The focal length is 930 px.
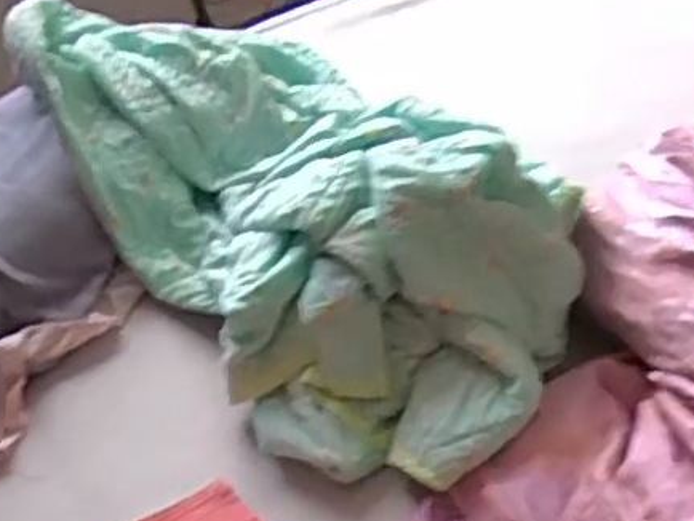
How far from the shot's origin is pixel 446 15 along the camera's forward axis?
151.2cm

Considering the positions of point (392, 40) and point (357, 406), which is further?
point (392, 40)

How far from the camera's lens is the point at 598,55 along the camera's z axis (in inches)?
72.53

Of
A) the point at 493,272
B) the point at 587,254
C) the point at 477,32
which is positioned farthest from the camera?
the point at 477,32

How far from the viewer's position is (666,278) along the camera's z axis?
2.622 ft

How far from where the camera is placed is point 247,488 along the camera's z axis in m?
0.772

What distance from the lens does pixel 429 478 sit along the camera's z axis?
0.741 metres

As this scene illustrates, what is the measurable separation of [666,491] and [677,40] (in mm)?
1363

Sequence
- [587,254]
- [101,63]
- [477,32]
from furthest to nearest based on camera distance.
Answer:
1. [477,32]
2. [101,63]
3. [587,254]

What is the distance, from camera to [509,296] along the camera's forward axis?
30.19 inches

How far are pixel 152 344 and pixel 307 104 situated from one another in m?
0.337

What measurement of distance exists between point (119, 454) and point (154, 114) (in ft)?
1.366

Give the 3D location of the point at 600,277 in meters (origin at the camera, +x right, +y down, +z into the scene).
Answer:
(0.226, 0.015, 0.846)

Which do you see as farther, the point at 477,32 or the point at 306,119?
the point at 477,32

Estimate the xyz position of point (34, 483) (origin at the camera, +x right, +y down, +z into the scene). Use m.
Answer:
(-0.273, 0.194, 0.796)

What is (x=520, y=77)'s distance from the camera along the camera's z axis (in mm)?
1753

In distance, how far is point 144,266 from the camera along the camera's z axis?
0.972 metres

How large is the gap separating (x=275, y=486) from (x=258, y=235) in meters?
0.240

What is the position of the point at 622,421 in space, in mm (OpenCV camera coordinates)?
(225, 131, 768)

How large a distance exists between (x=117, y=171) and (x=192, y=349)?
22.4 cm

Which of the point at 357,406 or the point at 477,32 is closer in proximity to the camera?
the point at 357,406

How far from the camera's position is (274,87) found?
3.612ft

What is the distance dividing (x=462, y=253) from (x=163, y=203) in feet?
1.271
